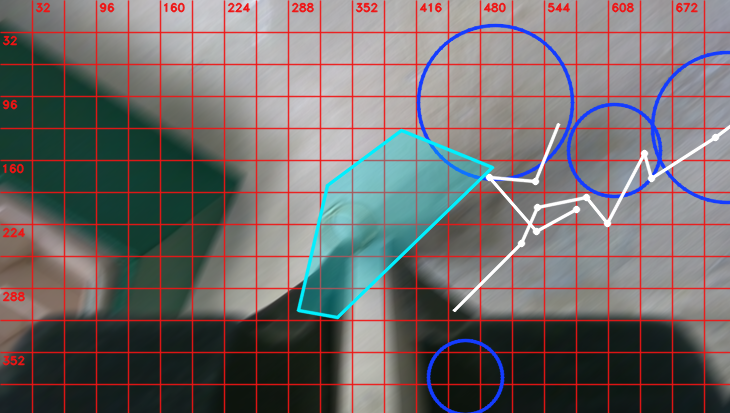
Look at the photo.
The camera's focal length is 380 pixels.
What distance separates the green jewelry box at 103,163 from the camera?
The camera is separated from the green jewelry box at 103,163 by 12.0 cm.
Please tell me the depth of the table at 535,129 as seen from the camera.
In this image, the depth of the table at 535,129 is roughly 11.8 cm.
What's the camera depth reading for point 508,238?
The estimated depth of point 508,238 from the camera is 13.8 cm.
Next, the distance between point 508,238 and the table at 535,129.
The segment joining point 508,238 and the table at 535,129 has a length of 4.1 cm.
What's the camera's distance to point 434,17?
Relative to the camera, point 434,17 sits at a depth of 11.0 cm.
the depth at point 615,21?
Measured from the camera, point 615,21 is 10.1 cm away.
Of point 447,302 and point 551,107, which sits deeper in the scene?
Checking point 447,302 against point 551,107, the farther from the camera turns out to be point 551,107.
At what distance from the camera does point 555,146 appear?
From the look of it, point 555,146 is 11.9 cm from the camera.
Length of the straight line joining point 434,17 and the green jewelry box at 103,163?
The segment joining point 434,17 and the green jewelry box at 103,163 has a length of 11.4 cm.
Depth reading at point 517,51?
From where the picture was taken, point 517,51 is about 10.9 cm away.
